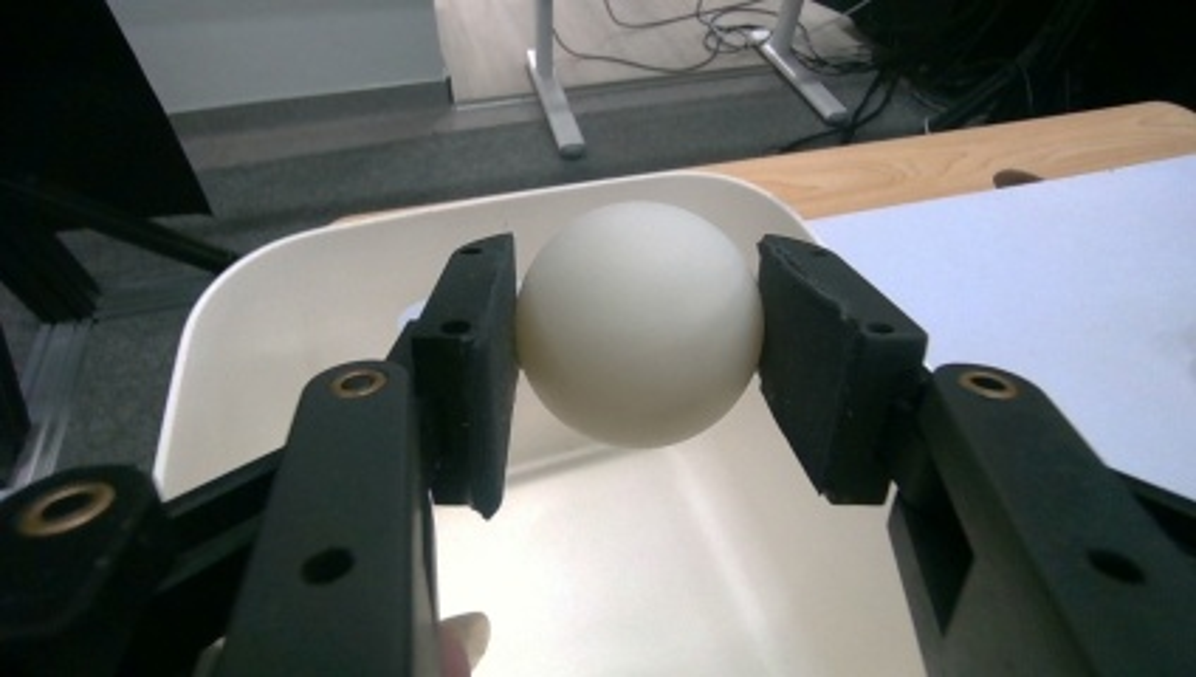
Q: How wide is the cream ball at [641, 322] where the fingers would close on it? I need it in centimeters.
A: around 4.3 cm
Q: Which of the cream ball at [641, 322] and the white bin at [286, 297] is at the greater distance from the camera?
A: the white bin
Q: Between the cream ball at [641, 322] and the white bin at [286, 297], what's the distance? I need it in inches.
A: around 5.3 in
